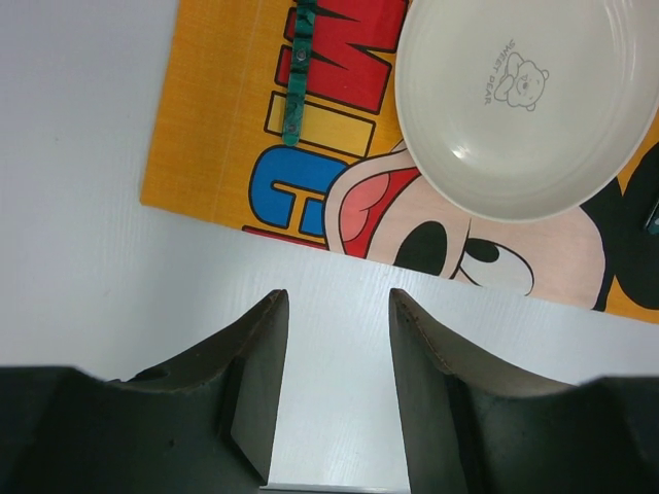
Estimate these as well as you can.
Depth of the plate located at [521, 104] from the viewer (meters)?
0.293
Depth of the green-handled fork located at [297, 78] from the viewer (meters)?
0.260
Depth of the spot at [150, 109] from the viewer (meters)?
0.257
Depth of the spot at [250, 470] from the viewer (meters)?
0.092
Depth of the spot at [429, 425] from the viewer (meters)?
0.084
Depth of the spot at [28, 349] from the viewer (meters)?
0.289
